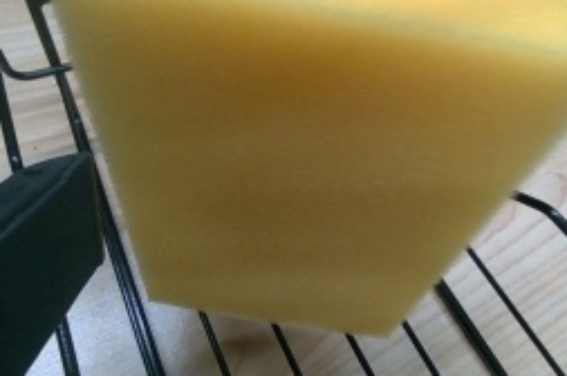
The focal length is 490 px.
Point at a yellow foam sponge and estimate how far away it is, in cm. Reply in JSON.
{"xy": [337, 36], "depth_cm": 5.7}
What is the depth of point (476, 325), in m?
0.180
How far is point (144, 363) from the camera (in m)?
0.159
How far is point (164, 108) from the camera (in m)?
0.069
